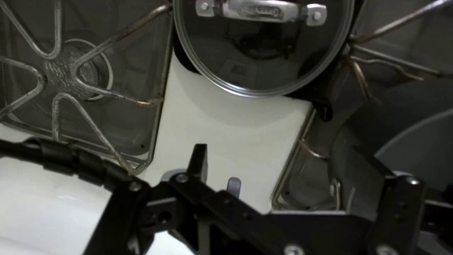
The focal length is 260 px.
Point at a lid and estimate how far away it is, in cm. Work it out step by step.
Position in the image: (260, 57)
Edge pixels: (184, 48), (340, 48)
Size in the image = 340 - 184 = 156 px
Physical size: about 15.9 cm
Depth = focal length * physical size / size in the image = 260 * 15.9 / 156 = 26.5 cm
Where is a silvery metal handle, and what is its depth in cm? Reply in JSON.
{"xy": [264, 11], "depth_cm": 22.0}
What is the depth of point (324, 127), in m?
0.309
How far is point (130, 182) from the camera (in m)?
0.109
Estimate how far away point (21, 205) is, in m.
0.404
